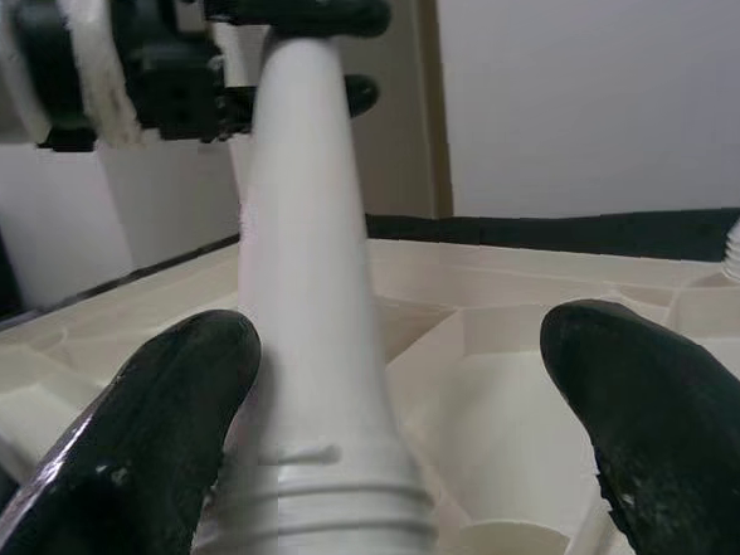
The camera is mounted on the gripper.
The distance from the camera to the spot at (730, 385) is seven centimetres.
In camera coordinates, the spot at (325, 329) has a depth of eleven centimetres.
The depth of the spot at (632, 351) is eight centimetres.
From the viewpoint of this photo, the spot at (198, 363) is seven centimetres away.
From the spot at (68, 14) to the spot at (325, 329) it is fifteen centimetres.
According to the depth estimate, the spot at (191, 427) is seven centimetres from the camera.
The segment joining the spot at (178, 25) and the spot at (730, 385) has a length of nineteen centimetres.
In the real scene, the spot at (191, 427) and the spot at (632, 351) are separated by six centimetres, point to point.
